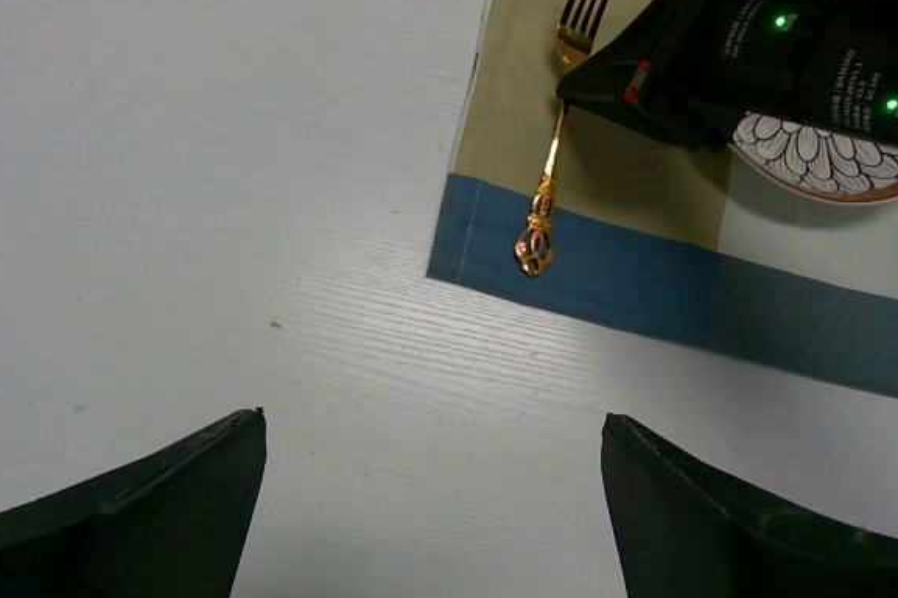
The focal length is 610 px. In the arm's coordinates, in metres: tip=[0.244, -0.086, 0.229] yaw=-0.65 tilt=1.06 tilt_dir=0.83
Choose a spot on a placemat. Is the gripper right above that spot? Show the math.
Placemat: at (684, 246)
Spot straight below the gripper: (390, 447)
Offset right in the image ≈ 0.187 m
Offset up in the image ≈ 0.128 m
Image right, in the arm's axes = (cos(yaw), sin(yaw)) = (cos(-0.65), sin(-0.65)) = (0.796, -0.605)
Image up, in the arm's axes = (-sin(yaw), cos(yaw)) = (0.605, 0.796)
Move = offset right × image right + offset up × image up = 0.187 × (0.796, -0.605) + 0.128 × (0.605, 0.796) = (0.226, -0.011) m
Goal = tip + move = (0.244, -0.086) + (0.226, -0.011) = (0.470, -0.097) m
Length of the move = √(0.226² + (-0.011)²) = 0.226 m
Lined up (within 0.02 m)? 0.226 ≥ 0.02, so no
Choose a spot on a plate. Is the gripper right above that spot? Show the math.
Plate: at (828, 165)
Spot straight below the gripper: (390, 447)
Offset right in the image ≈ 0.290 m
Offset up in the image ≈ 0.187 m
Image right, in the arm's axes = (cos(yaw), sin(yaw)) = (cos(-0.65), sin(-0.65)) = (0.796, -0.605)
Image up, in the arm's axes = (-sin(yaw), cos(yaw)) = (0.605, 0.796)
Move = offset right × image right + offset up × image up = 0.290 × (0.796, -0.605) + 0.187 × (0.605, 0.796) = (0.344, -0.027) m
Goal = tip + move = (0.244, -0.086) + (0.344, -0.027) = (0.588, -0.113) m
Length of the move = √(0.344² + (-0.027)²) = 0.345 m
Lined up (within 0.02 m)? 0.345 ≥ 0.02, so no
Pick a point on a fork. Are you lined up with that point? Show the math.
Fork: at (579, 24)
Spot straight below the gripper: (390, 447)
Offset right in the image ≈ 0.117 m
Offset up in the image ≈ 0.271 m
Image right, in the arm's axes = (cos(yaw), sin(yaw)) = (cos(-0.65), sin(-0.65)) = (0.796, -0.605)
Image up, in the arm's axes = (-sin(yaw), cos(yaw)) = (0.605, 0.796)
Move = offset right × image right + offset up × image up = 0.117 × (0.796, -0.605) + 0.271 × (0.605, 0.796) = (0.257, 0.145) m
Goal = tip + move = (0.244, -0.086) + (0.257, 0.145) = (0.501, 0.059) m
Length of the move = √(0.257² + 0.145²) = 0.295 m
Lined up (within 0.02 m)? 0.295 ≥ 0.02, so no
